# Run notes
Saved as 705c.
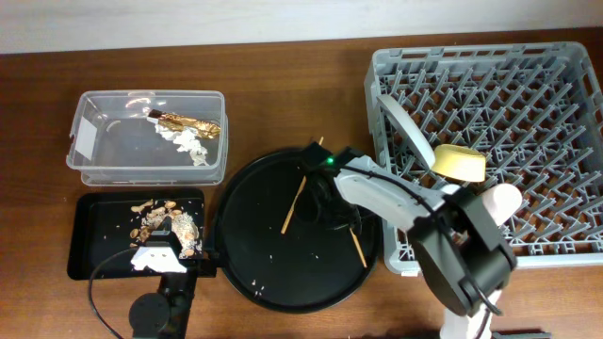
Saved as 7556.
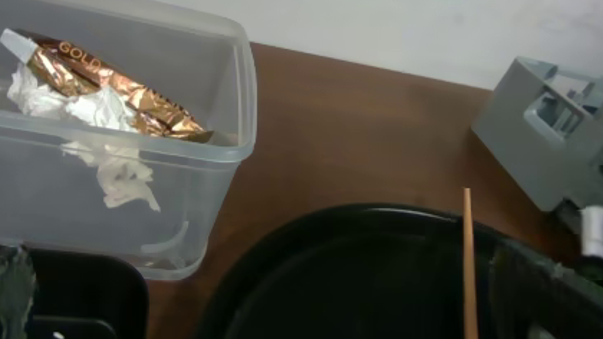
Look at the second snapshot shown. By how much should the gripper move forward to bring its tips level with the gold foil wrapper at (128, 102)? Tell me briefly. 25.6 cm.
